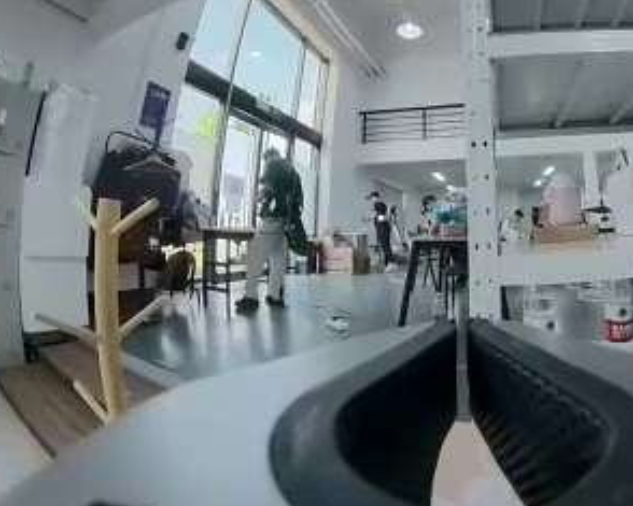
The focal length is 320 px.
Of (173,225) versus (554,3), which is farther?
(173,225)

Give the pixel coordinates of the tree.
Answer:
(104, 311)

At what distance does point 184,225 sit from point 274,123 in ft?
9.006

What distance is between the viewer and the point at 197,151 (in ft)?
14.329

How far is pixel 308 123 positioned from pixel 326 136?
448 millimetres

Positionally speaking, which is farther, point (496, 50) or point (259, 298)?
point (259, 298)

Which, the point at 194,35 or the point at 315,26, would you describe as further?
the point at 315,26

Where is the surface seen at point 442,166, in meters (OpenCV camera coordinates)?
(2.699, -1.860, 6.655)

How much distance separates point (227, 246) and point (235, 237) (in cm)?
13.2

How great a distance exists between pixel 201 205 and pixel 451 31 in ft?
20.558

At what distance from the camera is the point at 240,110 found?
485.7cm

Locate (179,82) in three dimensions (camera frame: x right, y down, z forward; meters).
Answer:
(-1.693, -1.793, 3.592)

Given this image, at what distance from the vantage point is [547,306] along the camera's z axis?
0.733 meters

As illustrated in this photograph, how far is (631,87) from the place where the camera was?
480 mm

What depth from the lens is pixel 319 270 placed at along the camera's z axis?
20.736 ft

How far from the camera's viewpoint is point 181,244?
3.608 metres

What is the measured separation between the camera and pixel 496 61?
0.471 meters

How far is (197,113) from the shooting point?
167.58 inches
